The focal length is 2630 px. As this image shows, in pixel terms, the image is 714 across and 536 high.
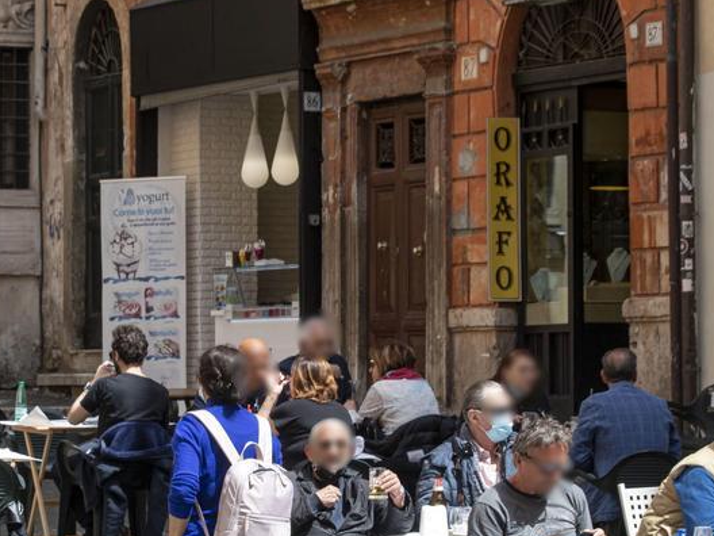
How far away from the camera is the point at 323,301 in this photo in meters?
21.5

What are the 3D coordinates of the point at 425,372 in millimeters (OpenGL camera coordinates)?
(527, -808, -20307)

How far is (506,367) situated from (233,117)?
8912mm

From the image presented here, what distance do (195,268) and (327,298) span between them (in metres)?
2.16

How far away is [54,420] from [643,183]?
4.33 m

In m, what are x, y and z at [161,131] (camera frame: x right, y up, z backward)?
(-1.82, 1.27, -24.50)

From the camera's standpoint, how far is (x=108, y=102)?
2614 cm

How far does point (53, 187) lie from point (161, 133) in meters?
3.17

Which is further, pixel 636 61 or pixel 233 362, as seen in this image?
pixel 636 61

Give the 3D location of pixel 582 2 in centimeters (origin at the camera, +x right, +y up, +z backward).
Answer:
(162, 191, -1903)

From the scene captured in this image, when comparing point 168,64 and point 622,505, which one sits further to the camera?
point 168,64

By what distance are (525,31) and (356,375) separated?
11.4ft

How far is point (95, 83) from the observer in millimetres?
26427

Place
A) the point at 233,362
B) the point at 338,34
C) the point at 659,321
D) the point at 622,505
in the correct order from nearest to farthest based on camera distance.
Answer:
1. the point at 233,362
2. the point at 622,505
3. the point at 659,321
4. the point at 338,34

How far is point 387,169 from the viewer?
21.0 metres

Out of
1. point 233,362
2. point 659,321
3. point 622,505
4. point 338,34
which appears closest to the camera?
point 233,362

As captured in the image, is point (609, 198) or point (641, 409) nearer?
point (641, 409)

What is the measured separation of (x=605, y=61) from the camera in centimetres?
1870

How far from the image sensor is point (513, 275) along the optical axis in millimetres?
19437

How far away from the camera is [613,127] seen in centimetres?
1913

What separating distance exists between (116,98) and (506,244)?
7.45 m

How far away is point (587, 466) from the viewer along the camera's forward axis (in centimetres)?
1350

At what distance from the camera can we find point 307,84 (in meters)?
21.7
